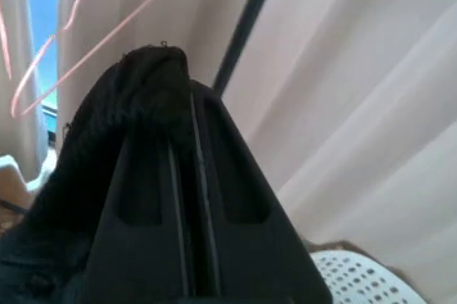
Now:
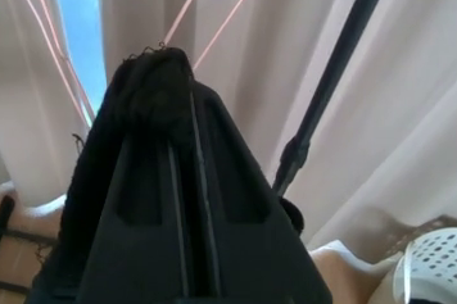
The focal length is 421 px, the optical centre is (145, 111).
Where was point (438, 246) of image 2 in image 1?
[334, 268]
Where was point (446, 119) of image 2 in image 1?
[349, 144]
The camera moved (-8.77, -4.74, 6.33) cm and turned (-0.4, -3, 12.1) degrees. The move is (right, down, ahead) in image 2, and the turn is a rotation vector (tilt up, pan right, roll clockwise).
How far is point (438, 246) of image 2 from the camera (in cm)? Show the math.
Same point in image 1: (334, 268)
Lens distortion: small
Corrected for the turn = (334, 268) rotated by (0.4, 3, -12.1) degrees = (390, 222)
Shift in x = 390 − 438 = -48 px
Pixels from centre = 390 − 145 = 245 px
Depth = (focal length × move right − pixels from centre × move ahead) ÷ shift = (421 × (-8.77) − 245 × 6.33) ÷ (-48) = (-3692.17 − 1550.85) ÷ (-48) = -5243.02 ÷ (-48) = 109.2 cm
